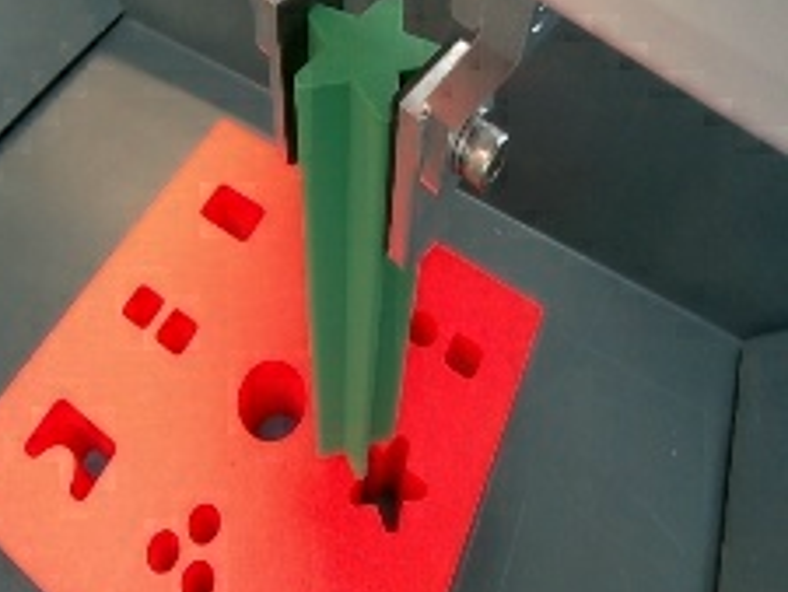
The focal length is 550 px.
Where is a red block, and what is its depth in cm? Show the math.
Pixel: (155, 471)
Opposite edges: (50, 335), (454, 574)
Size in pixels = √((454 − 50)² + (574 − 335)²) = 469 px
Actual size ≈ 23.2 cm
Distance = focal length × actual size / size in pixels = 550 × 23.2 / 469 = 27.2 cm
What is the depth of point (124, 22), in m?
0.511
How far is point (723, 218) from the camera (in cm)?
32.5
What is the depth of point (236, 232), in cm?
36.2
